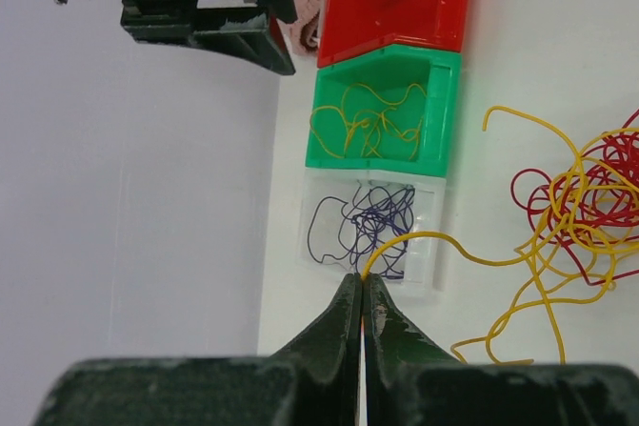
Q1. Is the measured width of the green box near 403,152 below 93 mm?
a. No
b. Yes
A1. a.

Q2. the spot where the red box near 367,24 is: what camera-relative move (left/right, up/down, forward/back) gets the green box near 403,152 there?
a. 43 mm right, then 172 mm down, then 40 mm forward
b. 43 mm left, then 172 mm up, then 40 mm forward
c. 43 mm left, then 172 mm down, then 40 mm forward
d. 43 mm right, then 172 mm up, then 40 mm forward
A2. b.

